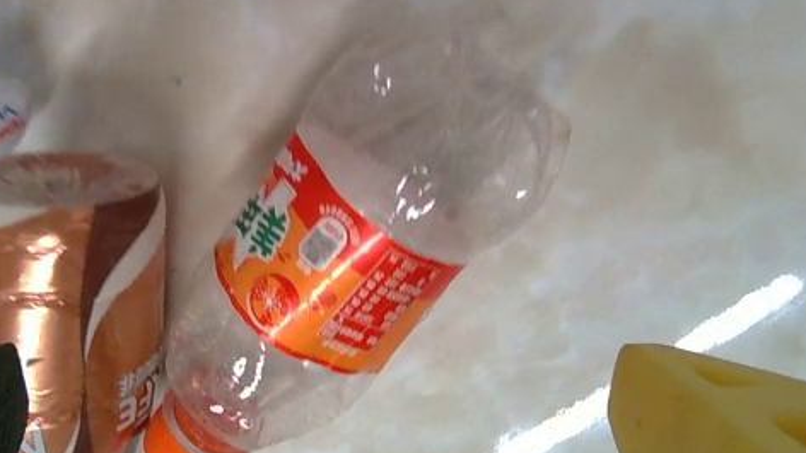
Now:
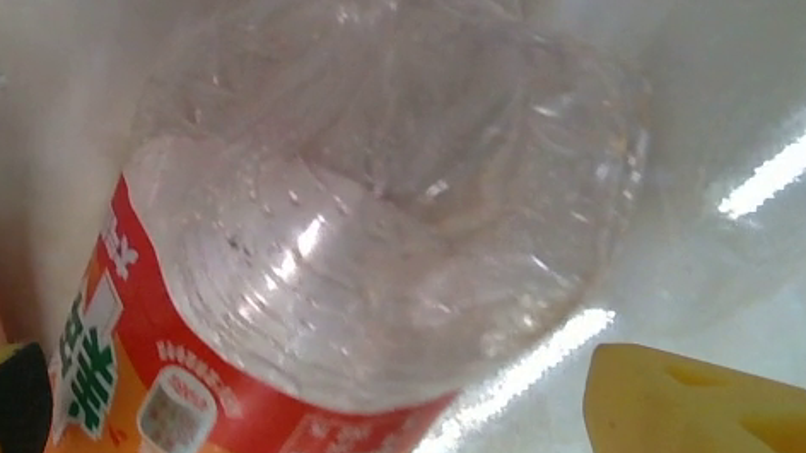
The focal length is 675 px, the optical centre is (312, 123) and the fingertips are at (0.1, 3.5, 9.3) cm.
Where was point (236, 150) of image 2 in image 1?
[369, 126]
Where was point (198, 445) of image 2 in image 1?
[331, 260]
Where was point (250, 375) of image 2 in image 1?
[368, 223]
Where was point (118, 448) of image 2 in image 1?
[283, 263]
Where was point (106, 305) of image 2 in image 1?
[283, 194]
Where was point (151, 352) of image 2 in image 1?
[314, 211]
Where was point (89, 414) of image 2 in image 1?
[265, 249]
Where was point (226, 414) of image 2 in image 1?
[351, 243]
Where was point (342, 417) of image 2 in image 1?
[407, 253]
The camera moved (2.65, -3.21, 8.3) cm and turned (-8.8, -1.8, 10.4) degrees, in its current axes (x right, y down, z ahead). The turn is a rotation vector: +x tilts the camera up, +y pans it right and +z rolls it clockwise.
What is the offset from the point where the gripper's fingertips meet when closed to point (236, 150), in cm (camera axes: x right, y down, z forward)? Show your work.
In image 1: (369, 126)
Lens distortion: small
With the camera's turn undone = (369, 126) rotated by (8.8, 1.8, -10.4) degrees = (381, 9)
Disparity in x = 381 - 236 = 145 px
Pixels from centre = 381 - 312 = 69 px
Depth = (focal length · move right - pixels from centre · move ahead) / disparity = (675 · 2.65 - 69 · 8.3) / 145 = (1788.75 - 572.7) / 145 = 1216.05 / 145 = 8.4 cm
Right of the camera = (x - centre x) · depth / focal length = (236 - 312) · 8.4 / 675 = -0.9 cm
Down from the camera = (y - centre y) · depth / focal length = (150 - 123) · 8.4 / 675 = 0.3 cm
From the fingertips = (right, down, depth) - fingertips = (-0.9, 0.3, 8.4) - (0.1, 3.5, 9.3) = (-1.0, -3.2, -0.9) cm
Is that point where the fingertips would close? no
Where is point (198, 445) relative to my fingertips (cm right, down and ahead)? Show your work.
In image 1: (331, 260)
Lens distortion: small
With the camera's turn undone = (331, 260) rotated by (8.8, 1.8, -10.4) degrees = (366, 148)
Disparity in y = 148 - 445 = -297 px
Pixels from centre = 148 - 123 = 25 px
Depth = (focal length · move down - pixels from centre · move ahead) / disparity = (675 · (-3.21) - 25 · 8.3) / (-297) = (-2166.75 - 207.5) / (-297) = -2374.25 / (-297) = 8.0 cm
Right of the camera = (x - centre x) · depth / focal length = (198 - 312) · 8.0 / 675 = -1.4 cm
Down from the camera = (y - centre y) · depth / focal length = (445 - 123) · 8.0 / 675 = 3.8 cm
From the fingertips = (right, down, depth) - fingertips = (-1.4, 3.8, 8.0) - (0.1, 3.5, 9.3) = (-1.5, 0.3, -1.3) cm
Is that point where the fingertips would close? yes
